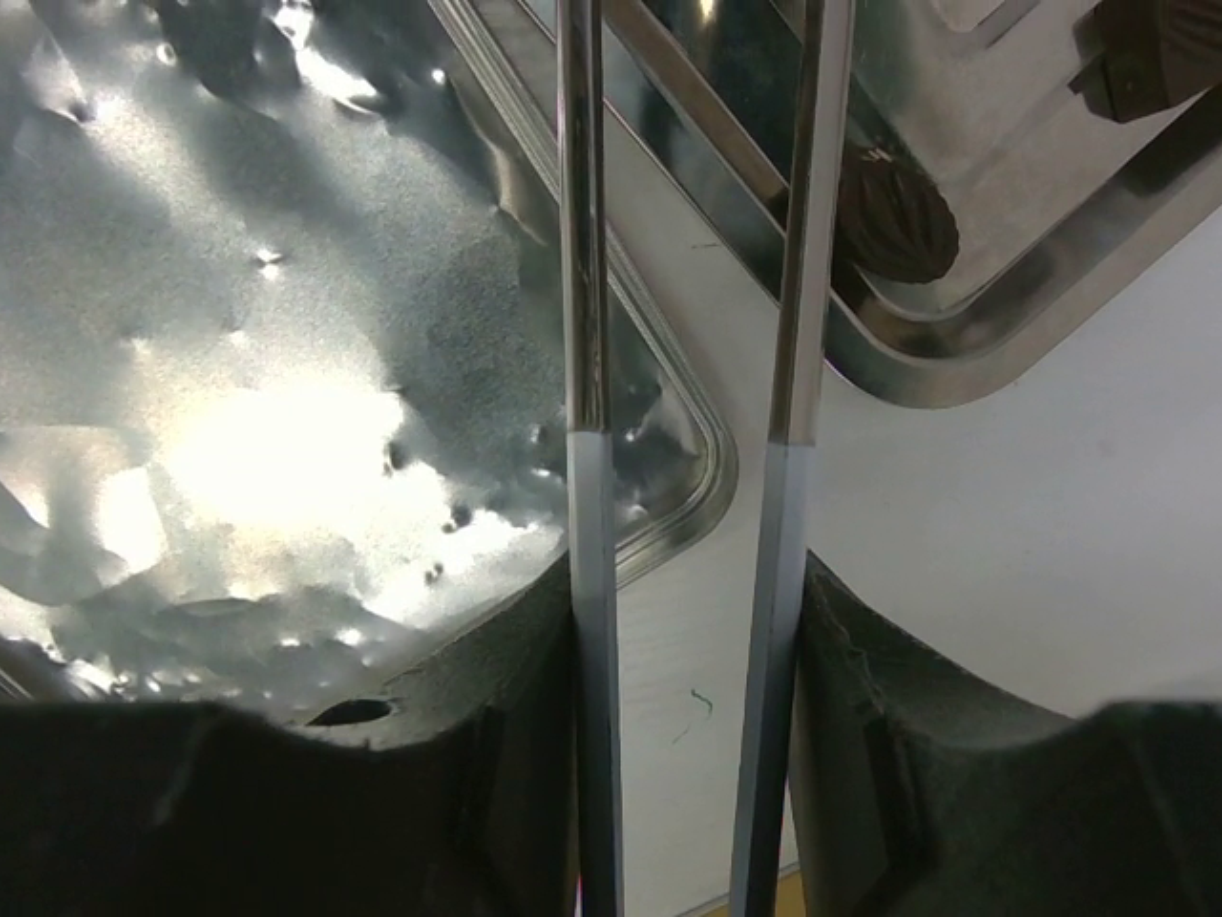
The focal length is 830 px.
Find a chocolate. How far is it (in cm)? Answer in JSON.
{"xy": [894, 218], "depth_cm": 17.8}
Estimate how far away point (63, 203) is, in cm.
16.3
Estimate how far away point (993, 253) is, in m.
0.197
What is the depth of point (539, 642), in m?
0.094
